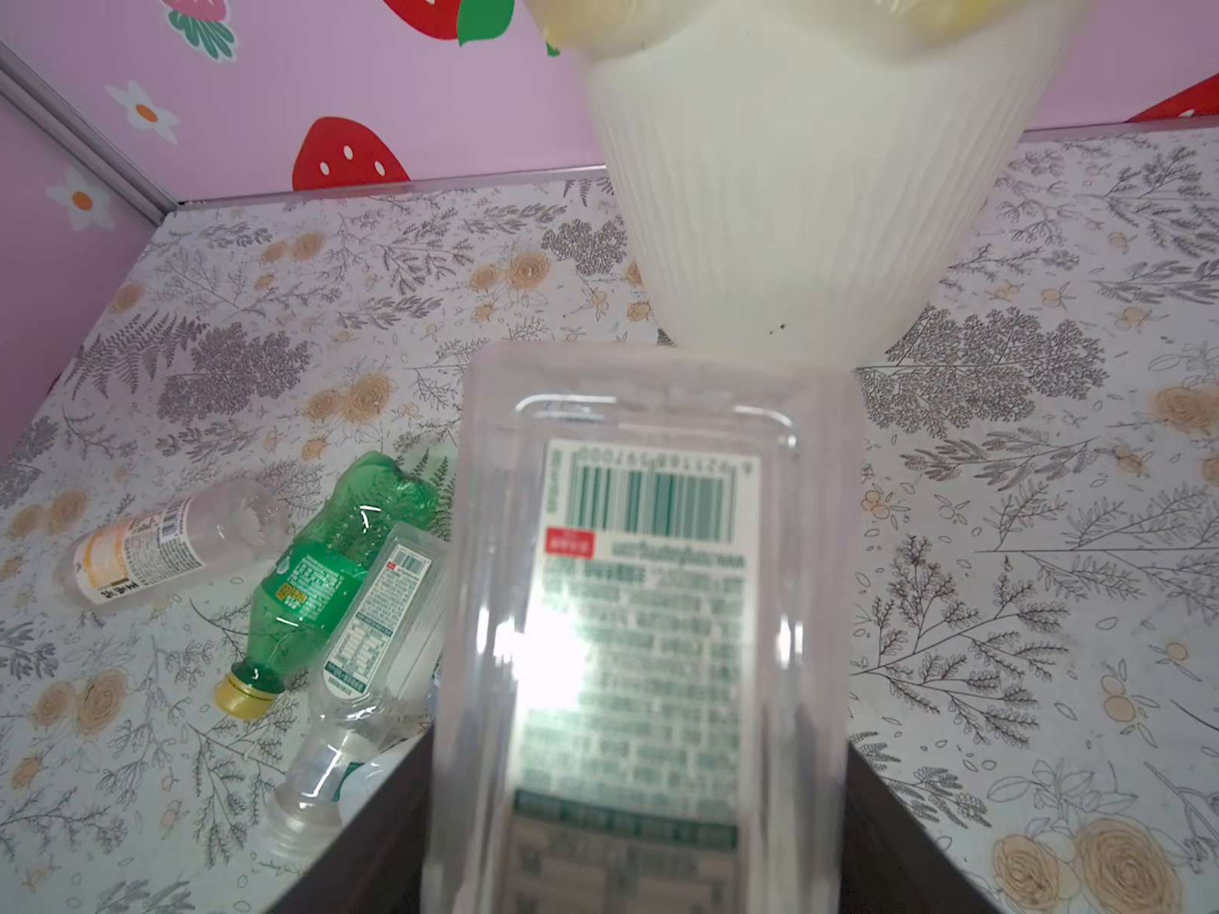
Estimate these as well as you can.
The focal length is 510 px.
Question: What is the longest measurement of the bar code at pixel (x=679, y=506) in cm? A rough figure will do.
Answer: 2 cm

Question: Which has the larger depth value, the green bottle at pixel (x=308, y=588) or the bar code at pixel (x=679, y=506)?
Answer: the green bottle

